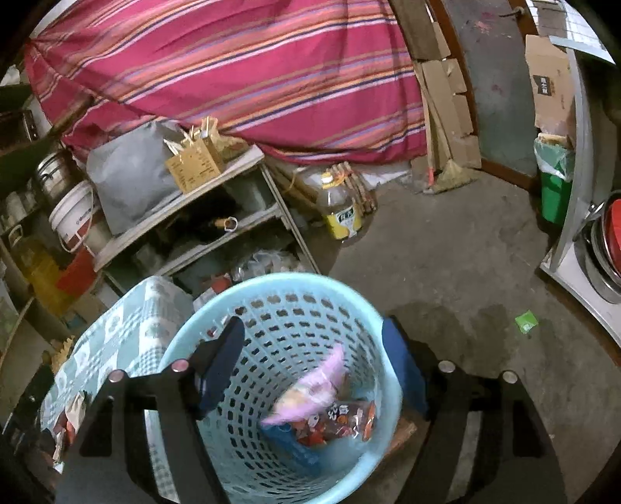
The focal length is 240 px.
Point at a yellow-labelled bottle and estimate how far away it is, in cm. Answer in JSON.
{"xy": [341, 214], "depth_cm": 99.8}
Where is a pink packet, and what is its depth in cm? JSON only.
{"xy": [311, 394], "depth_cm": 27.7}
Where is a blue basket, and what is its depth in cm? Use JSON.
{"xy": [294, 315], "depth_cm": 29.1}
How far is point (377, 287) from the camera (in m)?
0.861
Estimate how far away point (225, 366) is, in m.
0.089
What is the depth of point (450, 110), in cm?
103.4
